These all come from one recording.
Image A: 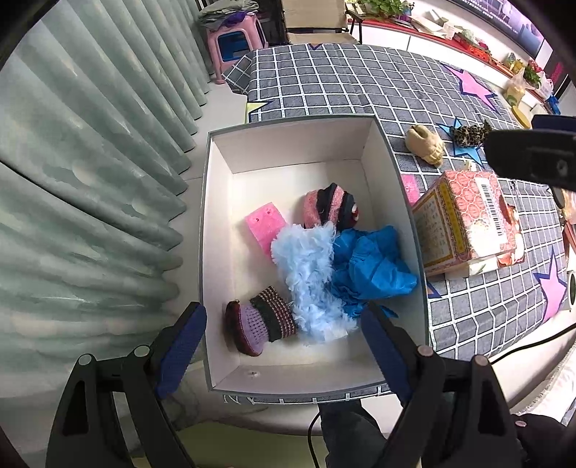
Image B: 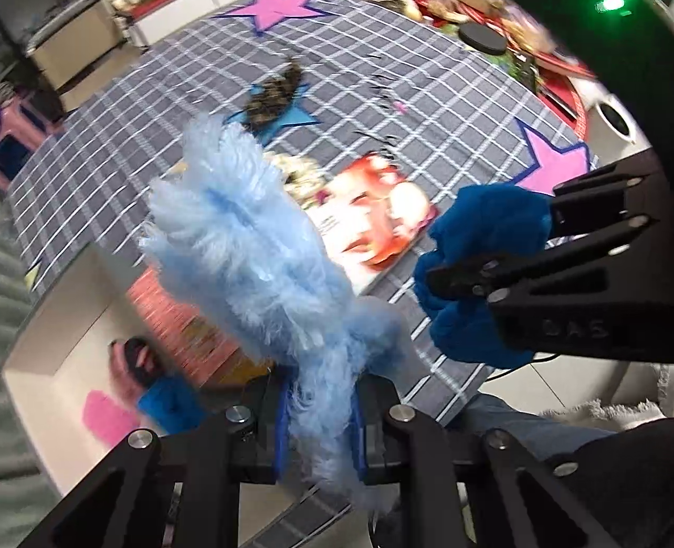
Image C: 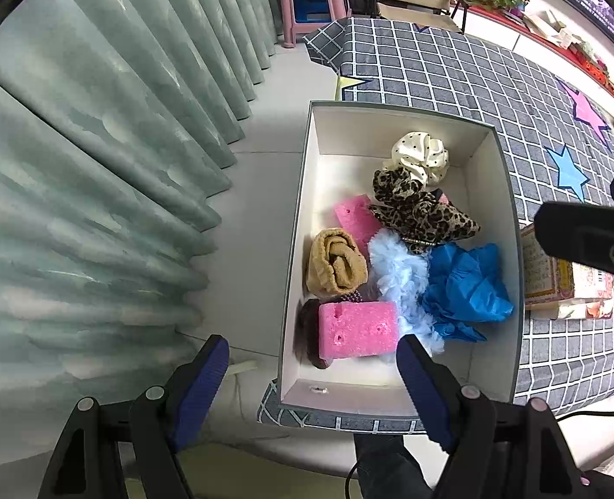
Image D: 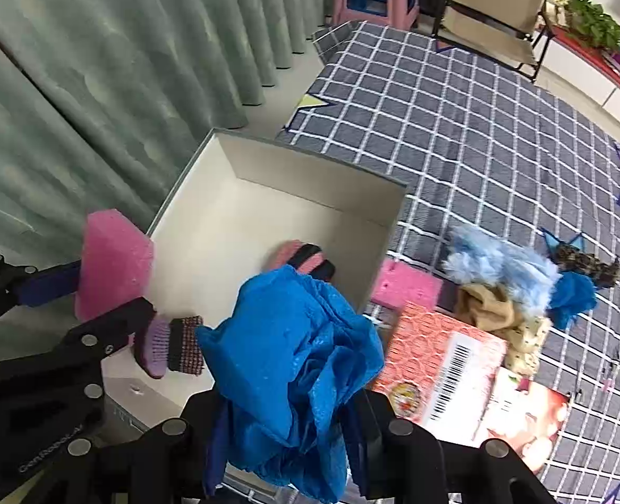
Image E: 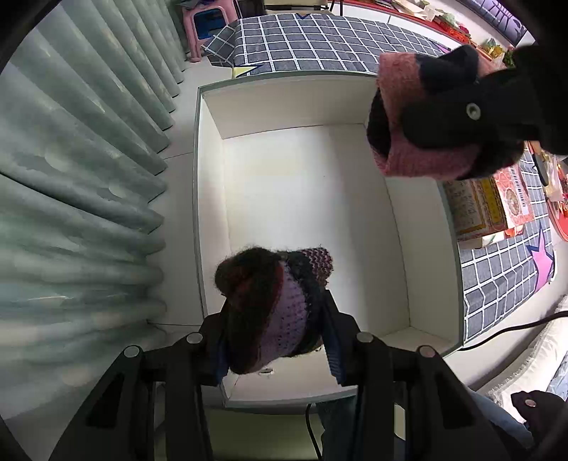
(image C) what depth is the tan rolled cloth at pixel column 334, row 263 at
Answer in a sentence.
The tan rolled cloth at pixel column 334, row 263 is at a depth of 22.6 cm.
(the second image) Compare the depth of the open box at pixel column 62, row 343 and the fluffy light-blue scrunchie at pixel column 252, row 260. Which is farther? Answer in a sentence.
Comparing the open box at pixel column 62, row 343 with the fluffy light-blue scrunchie at pixel column 252, row 260, the object at greater depth is the open box.
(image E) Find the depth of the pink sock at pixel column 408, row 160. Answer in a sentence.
Measured from the camera, the pink sock at pixel column 408, row 160 is 7.2 cm away.
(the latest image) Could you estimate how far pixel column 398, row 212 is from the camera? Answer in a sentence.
From the lens, pixel column 398, row 212 is about 22.6 cm away.
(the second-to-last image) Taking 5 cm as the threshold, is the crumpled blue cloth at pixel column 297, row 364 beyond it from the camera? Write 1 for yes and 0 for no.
1
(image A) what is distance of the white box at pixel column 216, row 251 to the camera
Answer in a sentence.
From the look of it, the white box at pixel column 216, row 251 is 23.2 cm from the camera.
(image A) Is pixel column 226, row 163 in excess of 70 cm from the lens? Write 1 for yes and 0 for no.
0
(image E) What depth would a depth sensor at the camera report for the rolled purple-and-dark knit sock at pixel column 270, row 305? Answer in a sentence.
The rolled purple-and-dark knit sock at pixel column 270, row 305 appears at a camera distance of 7.9 cm.
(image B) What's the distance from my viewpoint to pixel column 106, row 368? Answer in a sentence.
Pixel column 106, row 368 lies at roughly 28.4 cm from the camera.
